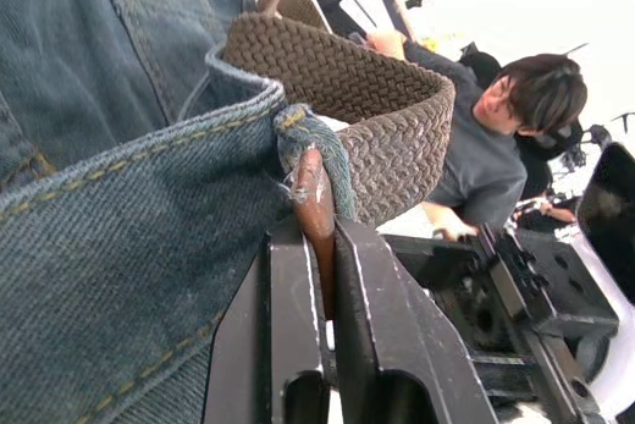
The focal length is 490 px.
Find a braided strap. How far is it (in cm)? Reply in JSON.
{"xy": [402, 159], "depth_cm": 14.9}
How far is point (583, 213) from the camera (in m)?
0.164
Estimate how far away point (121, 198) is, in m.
0.090
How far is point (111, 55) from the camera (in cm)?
18.3
